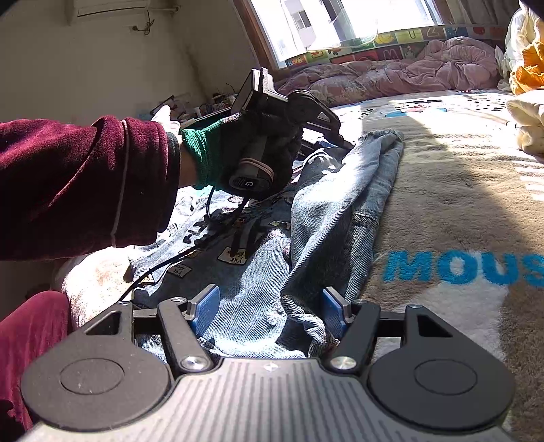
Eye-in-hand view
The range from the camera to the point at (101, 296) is 10.2 inches.
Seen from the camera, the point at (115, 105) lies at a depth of 59.9 inches.
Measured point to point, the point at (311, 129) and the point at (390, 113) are 18.2 inches apart.
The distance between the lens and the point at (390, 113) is 24.7 inches.
